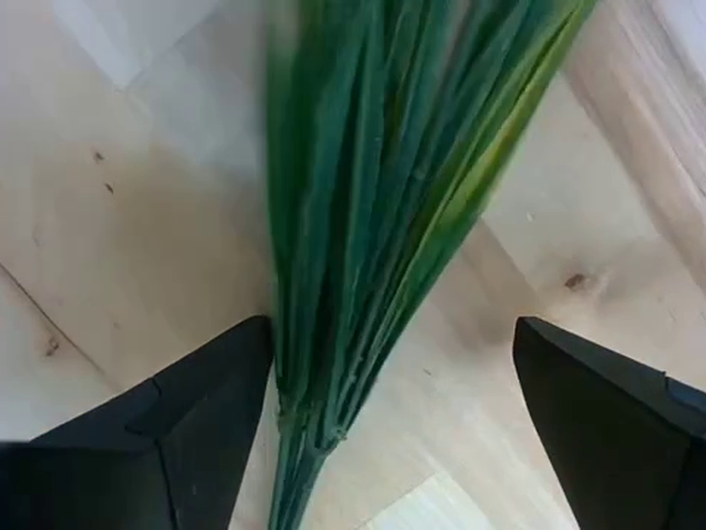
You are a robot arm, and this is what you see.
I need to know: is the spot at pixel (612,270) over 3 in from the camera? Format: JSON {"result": true}
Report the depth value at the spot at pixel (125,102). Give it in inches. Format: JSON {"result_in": 3.8}
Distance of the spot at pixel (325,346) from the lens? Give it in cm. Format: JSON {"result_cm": 10.1}
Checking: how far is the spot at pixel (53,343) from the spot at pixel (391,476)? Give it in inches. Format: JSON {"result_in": 3.4}
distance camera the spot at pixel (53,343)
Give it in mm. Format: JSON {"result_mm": 108}
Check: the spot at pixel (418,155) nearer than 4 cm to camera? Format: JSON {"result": false}
